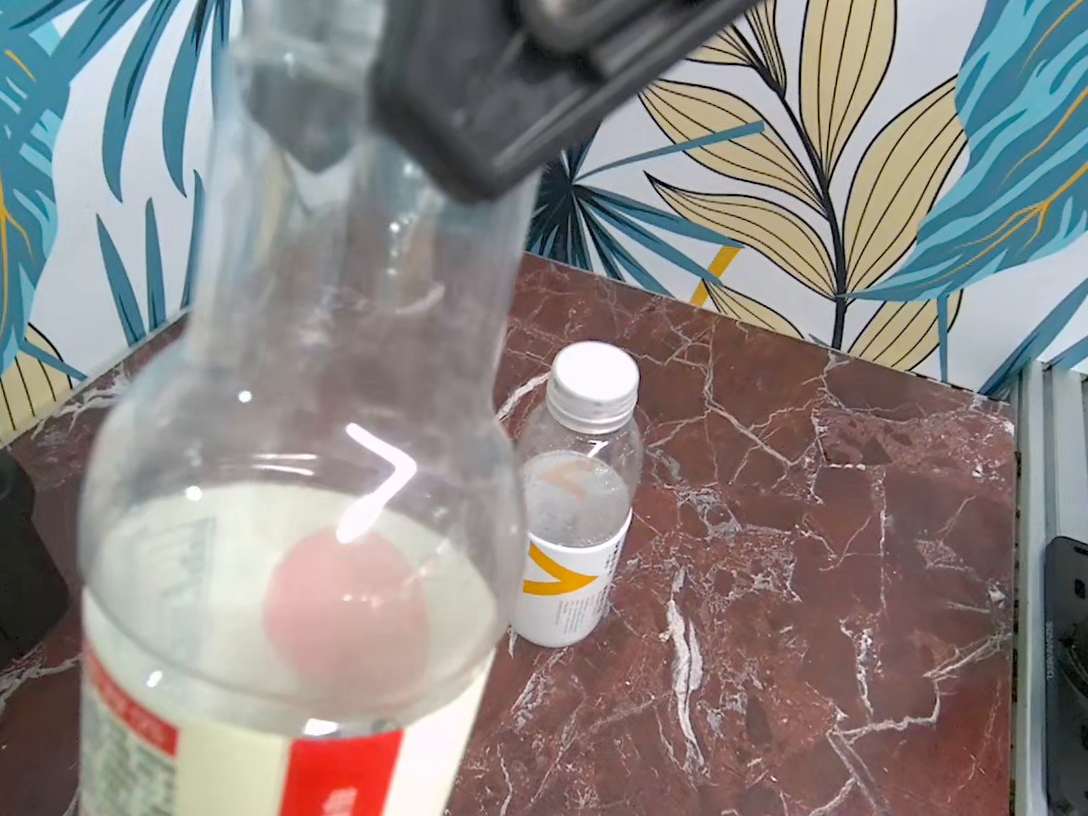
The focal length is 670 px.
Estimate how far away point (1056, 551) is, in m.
0.469
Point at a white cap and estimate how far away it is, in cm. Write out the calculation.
Pixel: (595, 374)
Edges: (588, 433), (597, 341)
Apparent size = √((597 - 588)² + (433 - 341)²) = 92 px
Physical size ≈ 4.2 cm
Depth = focal length × physical size / apparent size = 670 × 4.2 / 92 = 30.6 cm
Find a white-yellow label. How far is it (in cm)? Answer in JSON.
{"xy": [569, 574], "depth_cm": 36.5}
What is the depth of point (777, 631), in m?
0.440
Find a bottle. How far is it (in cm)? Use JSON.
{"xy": [582, 449], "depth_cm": 31.8}
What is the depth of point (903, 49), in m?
0.518
